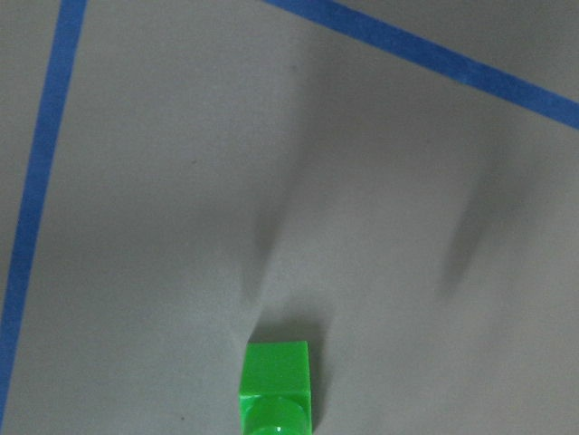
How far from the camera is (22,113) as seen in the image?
182 millimetres

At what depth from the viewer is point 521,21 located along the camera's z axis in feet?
0.568

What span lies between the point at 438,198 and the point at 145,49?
0.473 feet

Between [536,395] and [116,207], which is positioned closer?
[116,207]

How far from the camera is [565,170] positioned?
190 mm

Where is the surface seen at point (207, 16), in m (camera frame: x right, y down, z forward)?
(-0.034, -0.082, 0.171)

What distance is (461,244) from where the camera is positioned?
0.200m

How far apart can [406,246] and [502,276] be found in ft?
0.167

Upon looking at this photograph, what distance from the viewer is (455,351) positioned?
21.7 centimetres

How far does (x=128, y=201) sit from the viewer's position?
194 millimetres

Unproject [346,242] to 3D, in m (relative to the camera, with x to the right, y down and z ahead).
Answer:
(0.027, 0.013, 0.200)

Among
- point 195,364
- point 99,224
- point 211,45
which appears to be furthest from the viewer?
point 195,364

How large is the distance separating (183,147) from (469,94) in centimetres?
12.7

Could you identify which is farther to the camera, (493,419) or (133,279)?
(493,419)

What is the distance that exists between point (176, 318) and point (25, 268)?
7.6 centimetres

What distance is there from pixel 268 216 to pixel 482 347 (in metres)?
0.131

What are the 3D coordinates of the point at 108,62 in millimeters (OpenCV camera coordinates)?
(-77, -65, 176)

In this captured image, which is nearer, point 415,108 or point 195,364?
point 415,108

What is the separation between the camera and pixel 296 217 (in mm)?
196

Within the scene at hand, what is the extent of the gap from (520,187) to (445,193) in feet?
0.113

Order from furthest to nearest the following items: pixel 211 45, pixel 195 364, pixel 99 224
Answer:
pixel 195 364
pixel 99 224
pixel 211 45

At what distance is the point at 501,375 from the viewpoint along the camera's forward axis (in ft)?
0.724

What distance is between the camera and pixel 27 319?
0.211m
